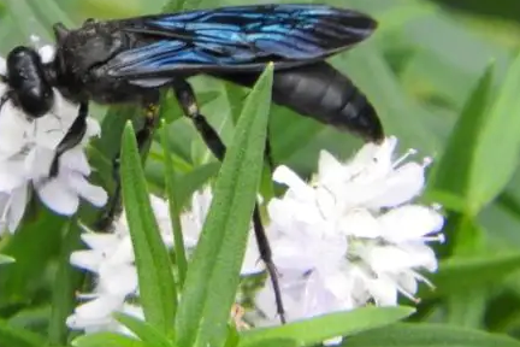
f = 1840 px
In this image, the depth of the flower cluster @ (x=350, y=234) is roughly 12.2 cm.
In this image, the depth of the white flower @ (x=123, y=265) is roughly 12.1 cm.
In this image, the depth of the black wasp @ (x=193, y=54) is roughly 14.6 cm.
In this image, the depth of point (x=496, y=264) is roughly 13.3 cm.
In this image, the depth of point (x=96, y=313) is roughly 11.8 cm.
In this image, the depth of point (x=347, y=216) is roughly 12.2 cm.
